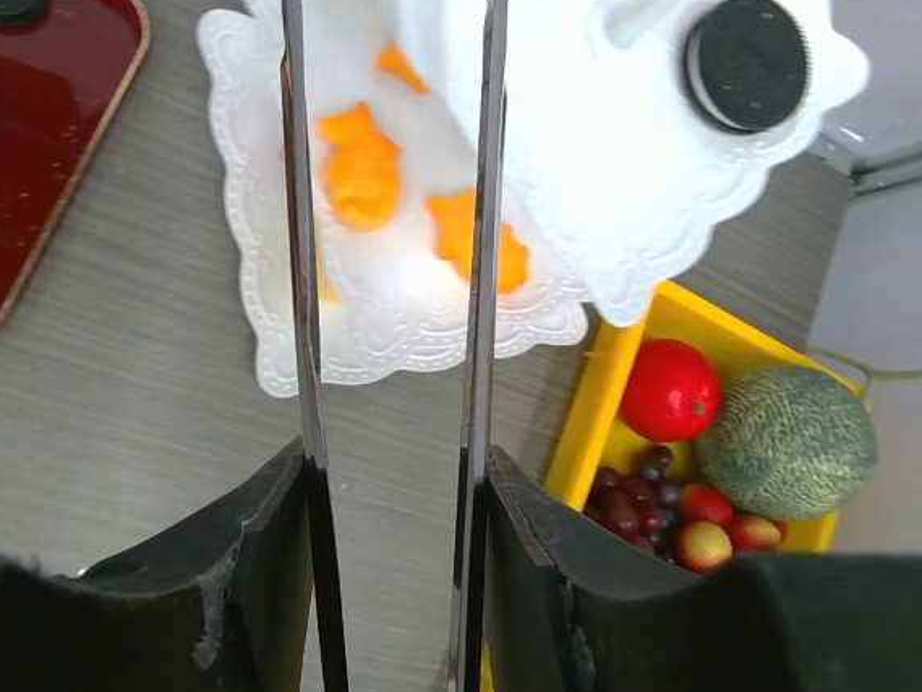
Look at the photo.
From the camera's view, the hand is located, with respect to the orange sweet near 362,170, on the right.
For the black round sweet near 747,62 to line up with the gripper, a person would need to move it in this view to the left.
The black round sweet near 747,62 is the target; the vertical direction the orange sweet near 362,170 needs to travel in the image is up.
